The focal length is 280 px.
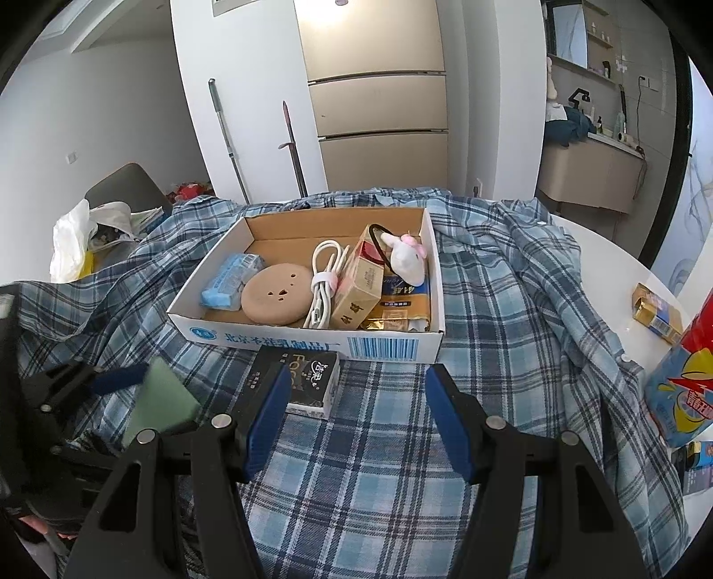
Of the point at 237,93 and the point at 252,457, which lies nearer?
the point at 252,457

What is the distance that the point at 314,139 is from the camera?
1.395 meters

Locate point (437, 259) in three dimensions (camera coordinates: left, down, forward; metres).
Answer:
(-0.070, -0.033, 0.226)

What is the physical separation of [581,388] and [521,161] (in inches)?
48.94

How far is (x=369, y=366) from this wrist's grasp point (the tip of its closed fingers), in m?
0.081

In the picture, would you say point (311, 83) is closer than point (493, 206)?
No

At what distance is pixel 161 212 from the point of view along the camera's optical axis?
492 mm

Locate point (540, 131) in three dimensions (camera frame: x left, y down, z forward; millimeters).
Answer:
(-829, -747, 849)

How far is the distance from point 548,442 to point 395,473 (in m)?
0.111

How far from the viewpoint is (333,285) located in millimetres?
238

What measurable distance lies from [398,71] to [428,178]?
0.474 metres

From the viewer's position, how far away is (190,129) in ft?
7.946

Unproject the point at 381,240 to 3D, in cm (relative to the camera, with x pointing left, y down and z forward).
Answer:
(-2.2, -4.9, 23.3)

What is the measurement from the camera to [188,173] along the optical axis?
2.606 metres

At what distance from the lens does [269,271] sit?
278mm

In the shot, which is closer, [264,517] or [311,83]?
[264,517]

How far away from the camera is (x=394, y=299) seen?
22.8 cm

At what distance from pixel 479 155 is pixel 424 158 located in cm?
47.4

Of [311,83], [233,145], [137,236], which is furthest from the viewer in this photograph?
[233,145]

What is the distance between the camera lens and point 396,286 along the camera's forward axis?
23.8cm

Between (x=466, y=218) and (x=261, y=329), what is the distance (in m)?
0.278

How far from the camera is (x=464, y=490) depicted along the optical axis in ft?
0.423

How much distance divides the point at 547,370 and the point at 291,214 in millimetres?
324

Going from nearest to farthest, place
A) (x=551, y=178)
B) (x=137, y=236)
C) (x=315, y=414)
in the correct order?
(x=315, y=414)
(x=137, y=236)
(x=551, y=178)

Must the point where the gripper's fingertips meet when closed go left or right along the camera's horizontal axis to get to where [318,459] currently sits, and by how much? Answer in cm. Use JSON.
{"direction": "left", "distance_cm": 2.5}

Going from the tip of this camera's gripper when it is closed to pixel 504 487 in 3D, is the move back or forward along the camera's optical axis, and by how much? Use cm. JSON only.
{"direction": "back", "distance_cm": 8.2}

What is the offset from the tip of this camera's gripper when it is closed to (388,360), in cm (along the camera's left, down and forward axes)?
(-2.4, 1.1, 7.3)
